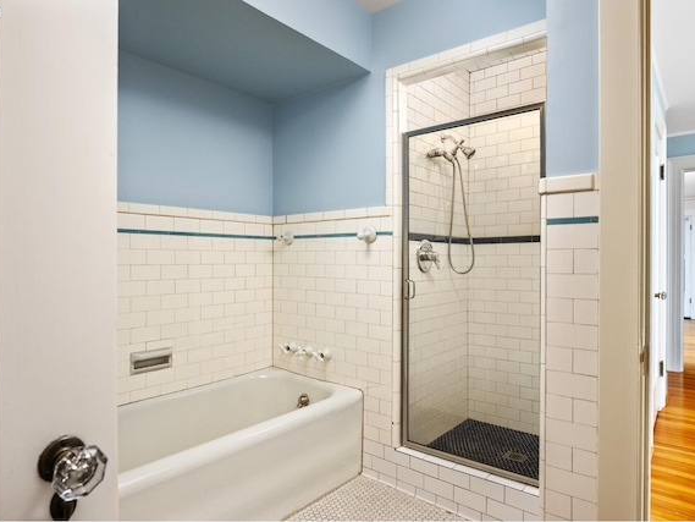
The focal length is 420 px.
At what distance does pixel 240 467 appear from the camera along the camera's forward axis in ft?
5.86

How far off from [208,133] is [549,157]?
1.92m

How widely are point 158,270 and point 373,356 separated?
1299 millimetres

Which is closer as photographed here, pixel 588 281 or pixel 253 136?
pixel 588 281

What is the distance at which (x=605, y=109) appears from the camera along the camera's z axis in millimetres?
1349

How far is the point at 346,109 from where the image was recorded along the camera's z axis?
2.61m

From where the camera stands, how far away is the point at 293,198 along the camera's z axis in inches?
113

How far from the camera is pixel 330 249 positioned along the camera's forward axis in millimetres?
2643

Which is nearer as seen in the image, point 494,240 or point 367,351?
point 367,351

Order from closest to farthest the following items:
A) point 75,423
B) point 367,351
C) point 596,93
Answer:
1. point 75,423
2. point 596,93
3. point 367,351

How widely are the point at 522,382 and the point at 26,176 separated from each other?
2929 millimetres

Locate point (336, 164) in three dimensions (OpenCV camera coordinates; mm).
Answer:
(-70, -600, 2640)

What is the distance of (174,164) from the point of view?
242 centimetres

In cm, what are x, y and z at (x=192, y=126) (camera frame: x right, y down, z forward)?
(-93, -80, 252)

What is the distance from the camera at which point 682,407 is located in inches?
141

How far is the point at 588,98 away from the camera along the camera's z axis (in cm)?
157

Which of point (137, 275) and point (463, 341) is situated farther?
point (463, 341)

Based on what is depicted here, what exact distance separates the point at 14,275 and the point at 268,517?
1.84 metres

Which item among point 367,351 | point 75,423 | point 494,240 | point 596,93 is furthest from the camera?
point 494,240

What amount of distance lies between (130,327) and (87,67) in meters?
1.93

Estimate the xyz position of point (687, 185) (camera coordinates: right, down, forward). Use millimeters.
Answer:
(5375, -1201, 6884)

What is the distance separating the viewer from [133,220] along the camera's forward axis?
2215 mm

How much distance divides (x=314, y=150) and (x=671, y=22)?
88.2 inches
